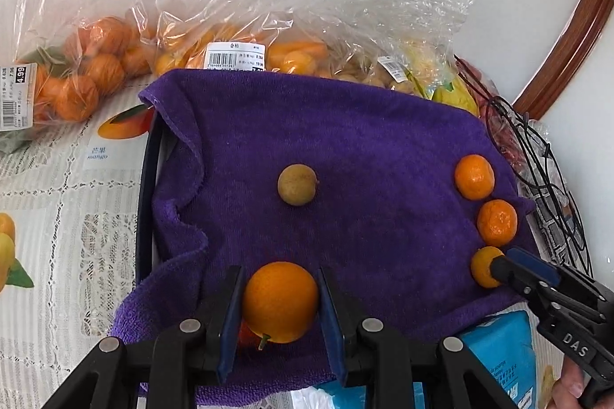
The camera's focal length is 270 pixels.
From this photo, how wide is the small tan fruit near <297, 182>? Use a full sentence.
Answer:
Side to side, the width of the small tan fruit near <297, 182> is about 2.4 cm.
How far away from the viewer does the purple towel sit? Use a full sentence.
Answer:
From where the picture was taken, the purple towel is about 19.2 cm away.
